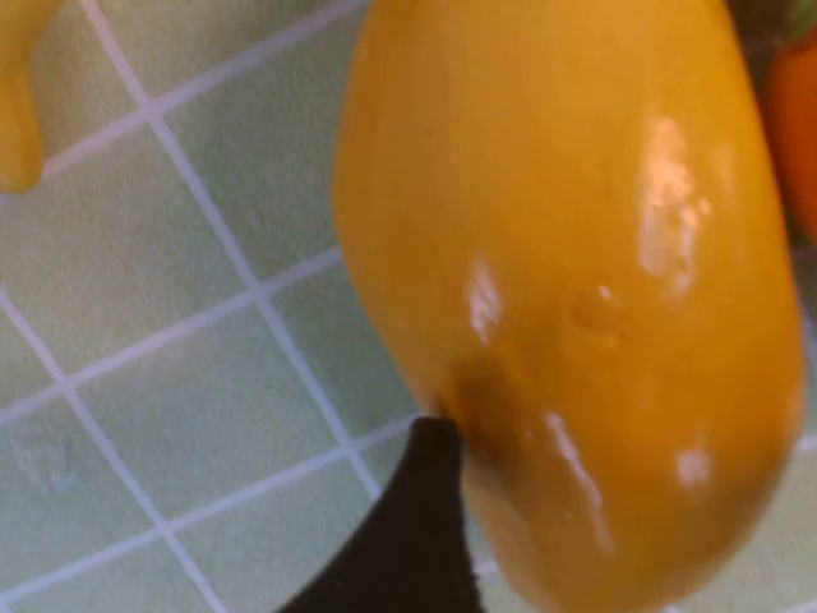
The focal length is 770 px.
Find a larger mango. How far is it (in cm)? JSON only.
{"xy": [573, 256], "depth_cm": 9.9}
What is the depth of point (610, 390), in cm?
10.3
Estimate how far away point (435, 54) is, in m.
0.100
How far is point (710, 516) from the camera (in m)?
0.109
